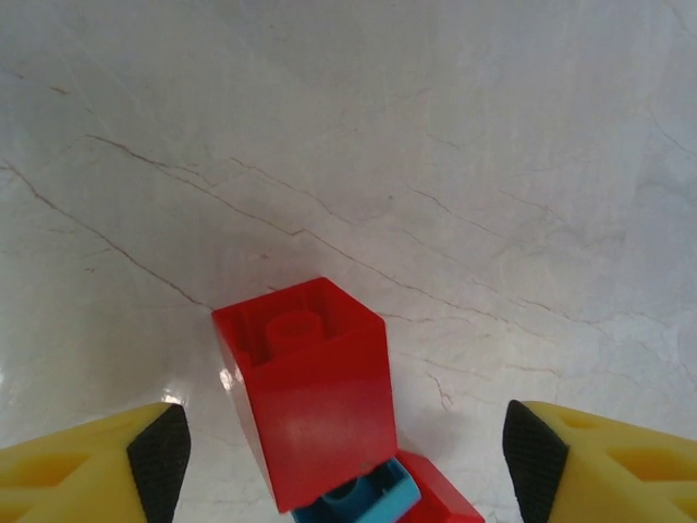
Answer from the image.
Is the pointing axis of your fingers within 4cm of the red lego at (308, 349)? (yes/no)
Yes.
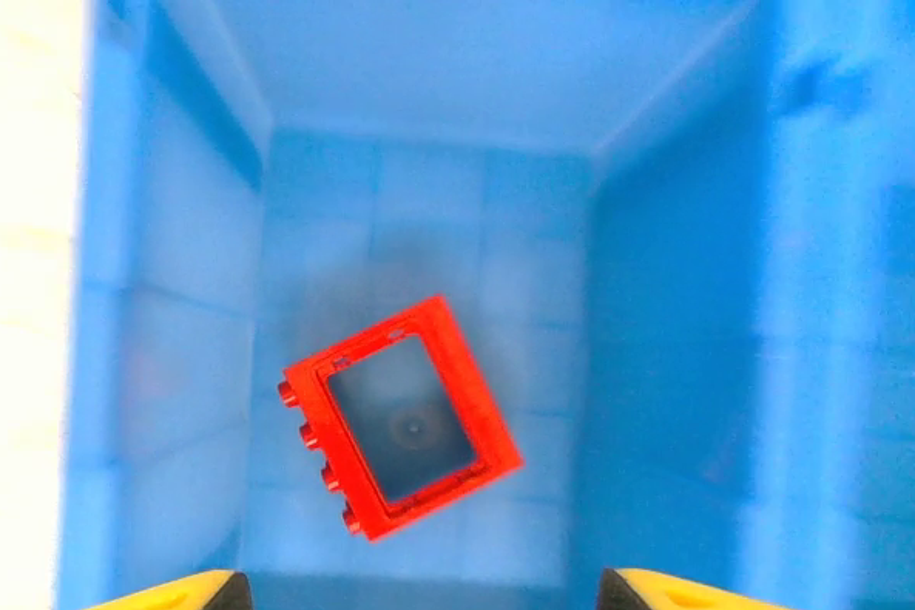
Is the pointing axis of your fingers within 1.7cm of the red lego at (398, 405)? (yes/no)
No.
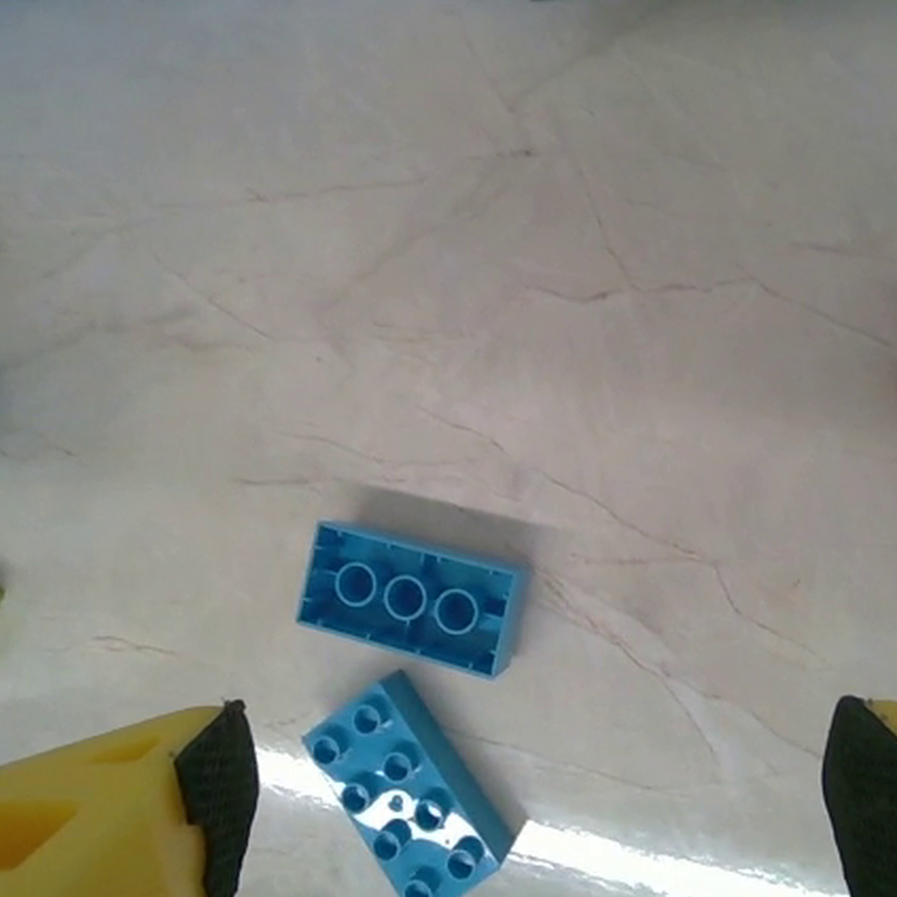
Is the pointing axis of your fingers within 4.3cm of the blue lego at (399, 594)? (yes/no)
No.
